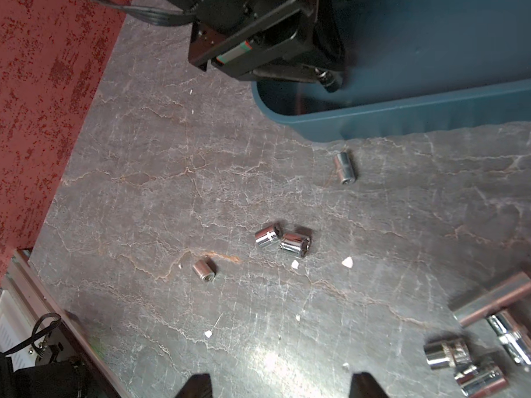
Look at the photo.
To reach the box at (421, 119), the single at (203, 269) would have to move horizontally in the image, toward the right.
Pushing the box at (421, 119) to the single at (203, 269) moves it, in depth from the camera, farther
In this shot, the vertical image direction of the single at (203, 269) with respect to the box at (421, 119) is down.
